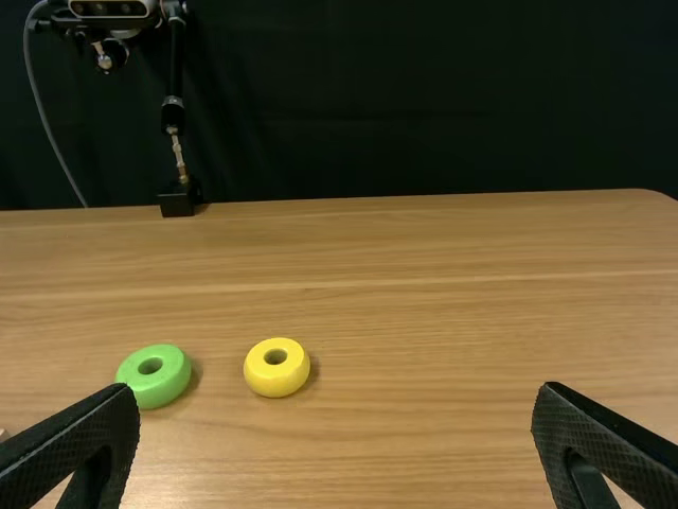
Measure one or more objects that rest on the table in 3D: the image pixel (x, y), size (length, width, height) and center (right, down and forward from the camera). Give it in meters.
1. yellow ring: [279, 367], [0.045, 0.041, 0.021], [-0.045, 0.088, 0.306] m

